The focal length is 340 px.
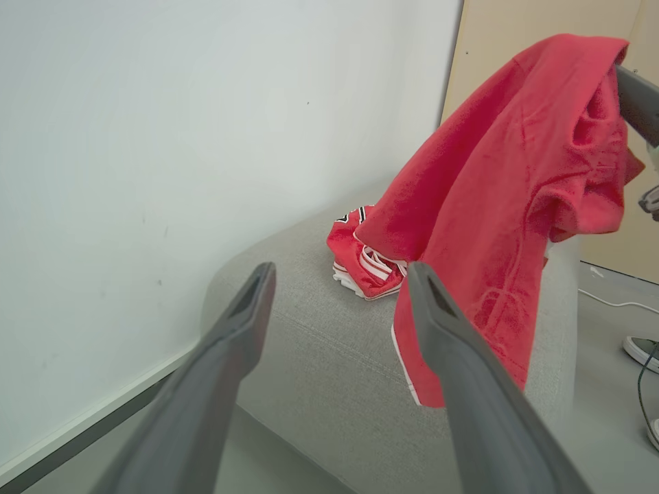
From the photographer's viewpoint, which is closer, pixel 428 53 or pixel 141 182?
pixel 141 182

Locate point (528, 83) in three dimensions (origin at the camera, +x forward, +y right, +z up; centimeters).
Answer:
(18.6, 11.6, 9.5)

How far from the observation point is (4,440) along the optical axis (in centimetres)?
46.9

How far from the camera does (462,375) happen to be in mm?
74

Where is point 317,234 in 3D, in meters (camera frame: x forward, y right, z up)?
(0.601, -0.020, 0.022)

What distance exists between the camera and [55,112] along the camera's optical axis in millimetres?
391

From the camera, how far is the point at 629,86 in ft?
0.611

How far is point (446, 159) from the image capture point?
0.242 m

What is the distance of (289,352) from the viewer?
0.453 metres

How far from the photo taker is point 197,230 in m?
0.627

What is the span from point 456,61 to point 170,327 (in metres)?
1.417

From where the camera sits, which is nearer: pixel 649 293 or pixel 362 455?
pixel 362 455

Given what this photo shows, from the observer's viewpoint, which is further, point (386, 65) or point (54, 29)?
point (386, 65)

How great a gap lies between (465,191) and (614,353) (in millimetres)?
1006

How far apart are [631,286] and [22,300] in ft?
5.411

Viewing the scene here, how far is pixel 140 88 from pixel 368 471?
597mm

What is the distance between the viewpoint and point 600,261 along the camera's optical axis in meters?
1.240

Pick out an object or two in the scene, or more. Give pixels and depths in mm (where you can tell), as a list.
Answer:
- beige panel [517, 34]: 1171 mm
- seat [311, 343]: 440 mm
- white cable [627, 304]
